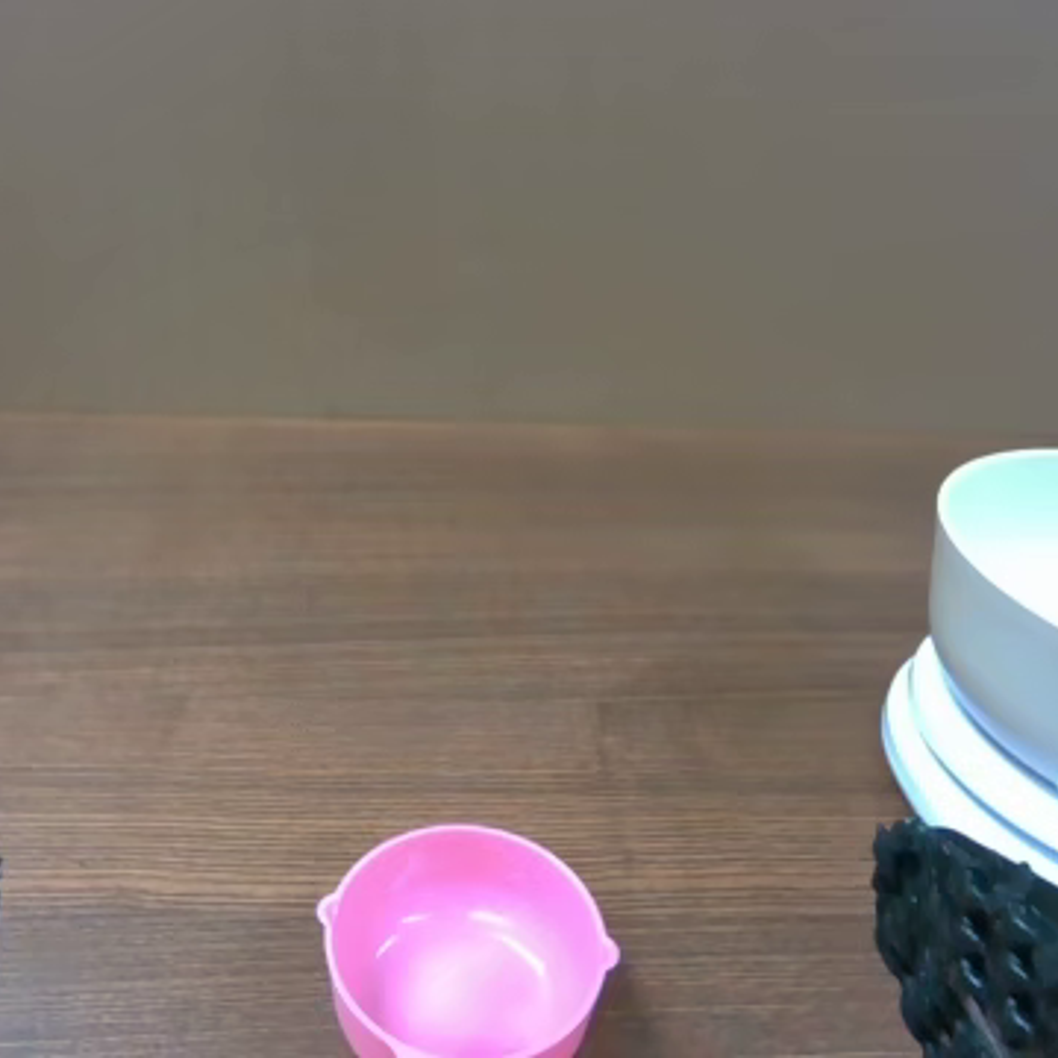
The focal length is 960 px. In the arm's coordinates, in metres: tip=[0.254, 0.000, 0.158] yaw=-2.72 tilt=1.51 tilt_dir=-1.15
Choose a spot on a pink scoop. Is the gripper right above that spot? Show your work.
Pink scoop: at (471, 953)
Spot straight below the gripper: below the picture
Offset right in the picture ≈ 0.012 m
Offset up in the picture ≈ 0.116 m
Picture right, in the arm's axes = (cos(yaw), sin(yaw)) = (cos(-2.72), sin(-2.72)) = (-0.912, -0.409)
Picture up, in the arm's axes = (-sin(yaw), cos(yaw)) = (0.409, -0.912)
Move = offset right × picture right + offset up × picture up = 0.012 × (-0.912, -0.409) + 0.116 × (0.409, -0.912) = (0.036, -0.111) m
New position = tip + move = (0.254, 0.000) + (0.036, -0.111) = (0.290, -0.111) m
Length of the move = √(0.036² + (-0.111)²) = 0.117 m
Lined up (within 0.02 m)? 0.117 ≥ 0.02, so no
